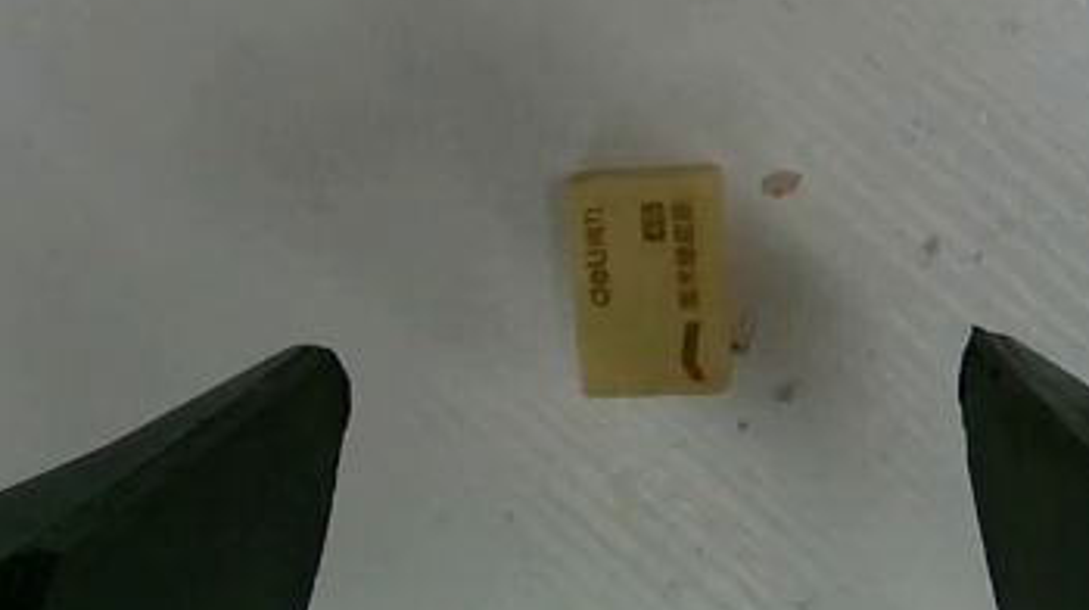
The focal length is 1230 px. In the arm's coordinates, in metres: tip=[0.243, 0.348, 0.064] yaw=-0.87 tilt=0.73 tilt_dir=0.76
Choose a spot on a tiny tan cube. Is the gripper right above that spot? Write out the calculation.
Tiny tan cube: at (648, 253)
Going straight down, the gripper lands at: (669, 311)
Error right in the image ~ -0.002 m
Error up in the image ~ 0.008 m
Image right, in the arm's axes = (cos(yaw), sin(yaw)) = (cos(-0.87), sin(-0.87)) = (0.645, -0.764)
Image up, in the arm's axes = (-sin(yaw), cos(yaw)) = (0.764, 0.645)
Move = error right * image right + error up * image up = -0.002 * (0.645, -0.764) + 0.008 * (0.764, 0.645) = (0.005, 0.007) m
New position = tip + move = (0.243, 0.348) + (0.005, 0.007) = (0.248, 0.355) m
Length of the move = sqrt(0.005**2 + 0.007**2) = 0.009 m
Lined up (within 0.02 m)? 0.009 < 0.02, so yes
